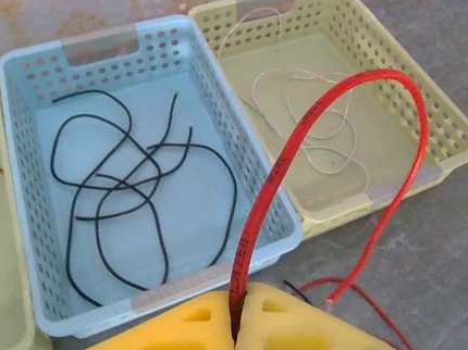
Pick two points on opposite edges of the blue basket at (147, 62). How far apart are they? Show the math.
Physical size ≈ 20.9 cm
Edge pixels: (17, 199), (261, 148)
Size in pixels = √((261 − 17)² + (199 − 148)²) = 249 px
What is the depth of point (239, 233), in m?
0.427
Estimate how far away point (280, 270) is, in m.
0.413
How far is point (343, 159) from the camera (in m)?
0.486
